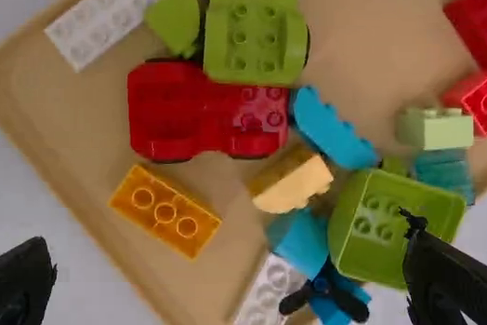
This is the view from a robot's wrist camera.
The gripper needs to line up with the green car located at (256, 2); what side-to-side move does that take?
Answer:
right by 1.6 cm
In which lateral direction, left or right, does the orange-yellow brick located at (164, 210) sit relative to the gripper?
Answer:
left
Left or right: where is the pale yellow brick located at (290, 180) relative to the jaws?
Answer:
right
fingertips—the red car located at (166, 110) distance?
Answer:
12.8 cm
Depth to the orange-yellow brick located at (164, 210), please.
Answer:
22.3 cm
